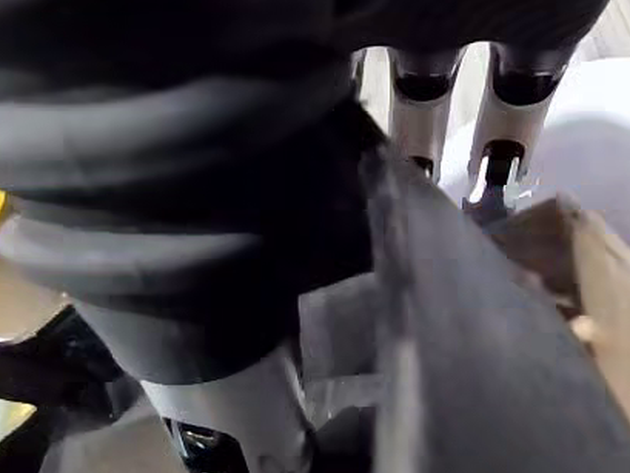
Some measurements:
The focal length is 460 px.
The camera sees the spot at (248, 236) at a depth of 0.06 m.
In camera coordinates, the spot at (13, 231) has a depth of 0.06 m.
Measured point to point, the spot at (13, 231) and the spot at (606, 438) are 0.08 m apart.
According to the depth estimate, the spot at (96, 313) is 0.07 m from the camera.
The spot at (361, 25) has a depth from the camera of 0.06 m.
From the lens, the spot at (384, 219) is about 0.06 m away.
